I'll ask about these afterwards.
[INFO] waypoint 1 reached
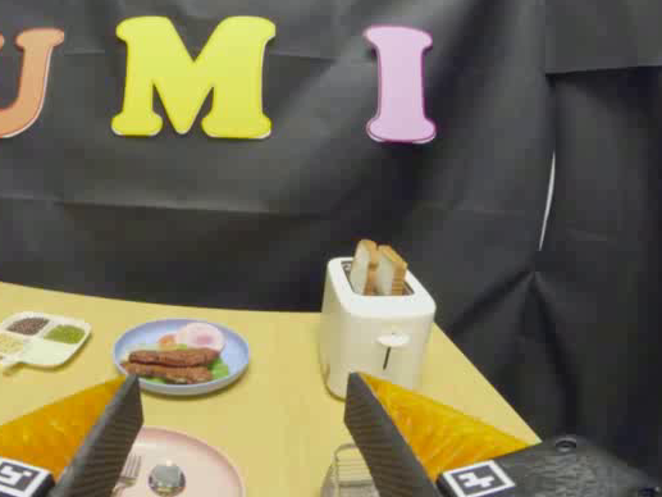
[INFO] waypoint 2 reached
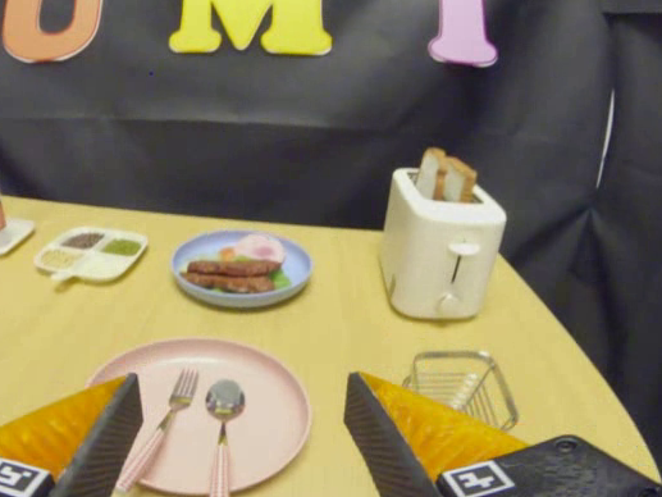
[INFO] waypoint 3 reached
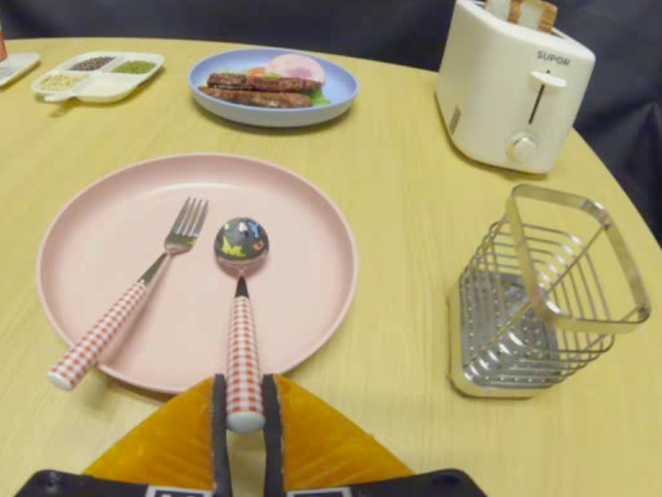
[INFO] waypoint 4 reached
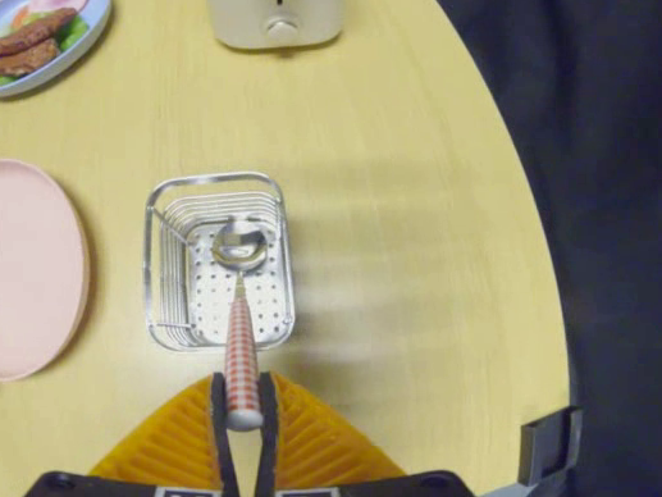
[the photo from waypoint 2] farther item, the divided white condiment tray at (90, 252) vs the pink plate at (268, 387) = divided white condiment tray
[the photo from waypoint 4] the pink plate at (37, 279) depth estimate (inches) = 11
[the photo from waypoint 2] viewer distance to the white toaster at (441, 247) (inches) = 19
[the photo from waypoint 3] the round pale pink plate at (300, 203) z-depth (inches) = 12
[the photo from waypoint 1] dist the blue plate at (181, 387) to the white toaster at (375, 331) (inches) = 10
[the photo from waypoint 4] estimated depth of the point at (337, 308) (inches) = 12
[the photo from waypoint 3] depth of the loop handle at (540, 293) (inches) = 6
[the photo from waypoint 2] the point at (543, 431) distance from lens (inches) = 13
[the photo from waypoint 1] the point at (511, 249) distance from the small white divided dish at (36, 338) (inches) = 41
